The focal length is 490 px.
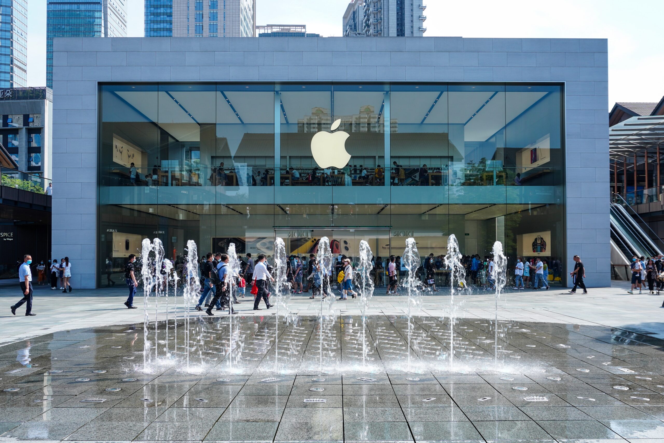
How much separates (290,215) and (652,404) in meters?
19.0

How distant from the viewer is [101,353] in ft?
27.3

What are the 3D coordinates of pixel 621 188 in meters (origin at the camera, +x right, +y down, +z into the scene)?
(26.39, -3.05, 44.66)

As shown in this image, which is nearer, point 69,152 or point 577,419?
point 577,419

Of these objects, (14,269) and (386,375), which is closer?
(386,375)

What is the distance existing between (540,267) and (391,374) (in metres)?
17.3

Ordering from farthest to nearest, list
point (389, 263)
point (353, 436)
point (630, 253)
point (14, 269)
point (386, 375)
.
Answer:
point (14, 269)
point (630, 253)
point (389, 263)
point (386, 375)
point (353, 436)

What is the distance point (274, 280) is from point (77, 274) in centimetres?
1071

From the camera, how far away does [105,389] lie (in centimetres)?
612

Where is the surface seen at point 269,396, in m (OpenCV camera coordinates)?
(-0.74, 2.08, 5.85)

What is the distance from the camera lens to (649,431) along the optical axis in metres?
4.57

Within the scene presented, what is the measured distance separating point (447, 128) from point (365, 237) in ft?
21.5

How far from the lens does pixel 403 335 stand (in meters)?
10.2

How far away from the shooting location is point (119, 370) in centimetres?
708

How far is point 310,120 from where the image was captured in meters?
23.8

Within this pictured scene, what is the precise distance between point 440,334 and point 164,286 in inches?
698

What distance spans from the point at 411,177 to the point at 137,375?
59.4ft

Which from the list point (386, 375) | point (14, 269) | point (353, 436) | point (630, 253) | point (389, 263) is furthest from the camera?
point (14, 269)

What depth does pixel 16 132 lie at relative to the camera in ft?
249

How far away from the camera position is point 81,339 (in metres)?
9.66

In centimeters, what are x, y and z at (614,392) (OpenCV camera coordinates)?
(342, 207, 594)

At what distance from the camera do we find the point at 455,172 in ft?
76.0

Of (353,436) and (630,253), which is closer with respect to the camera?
(353,436)
